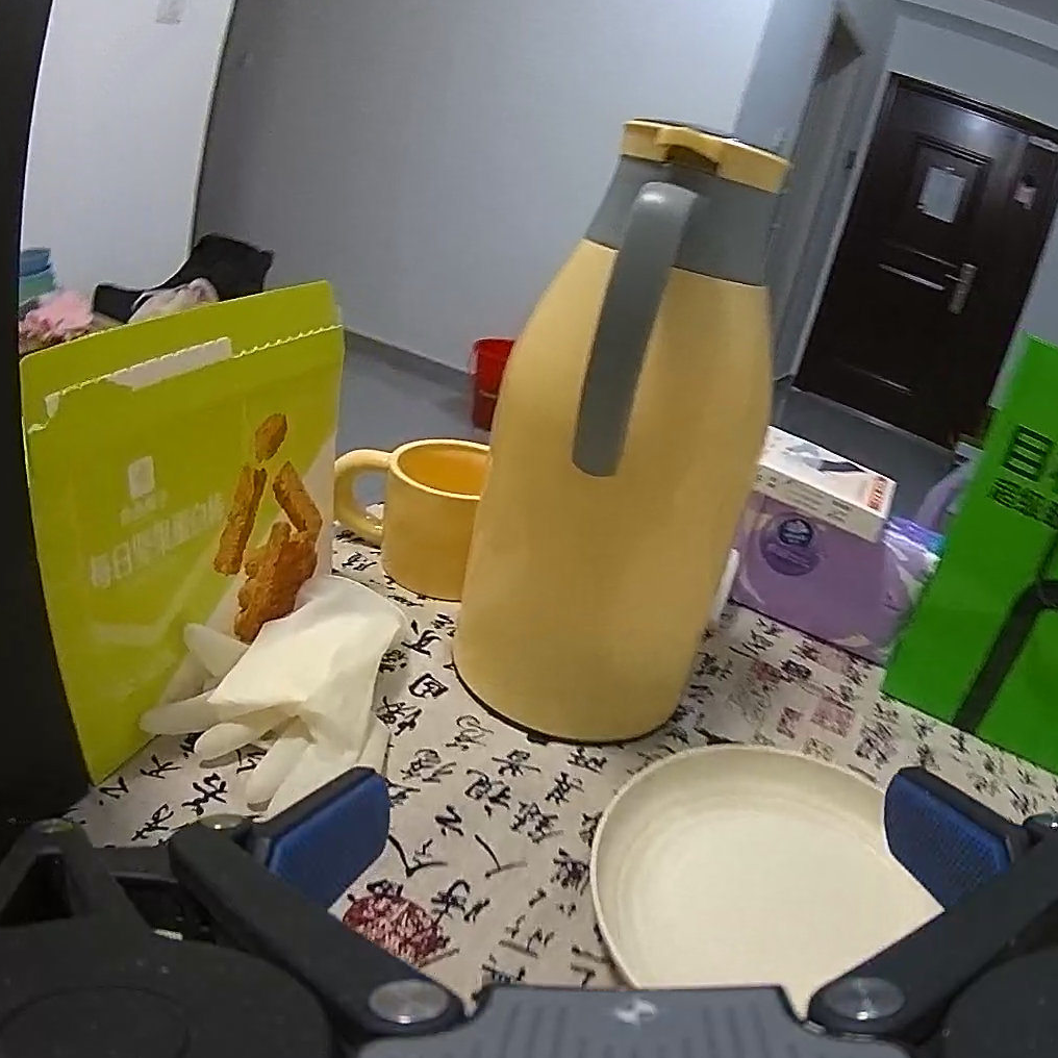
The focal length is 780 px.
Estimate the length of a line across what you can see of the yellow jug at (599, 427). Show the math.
True size ≈ 13.3 cm
Edges: (498, 401), (758, 468)
Size in pixels = sqrt((758 - 498)^2 + (468 - 401)^2) = 268 px
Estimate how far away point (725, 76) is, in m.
2.25
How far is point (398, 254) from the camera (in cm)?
297.8
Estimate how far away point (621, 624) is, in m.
0.39
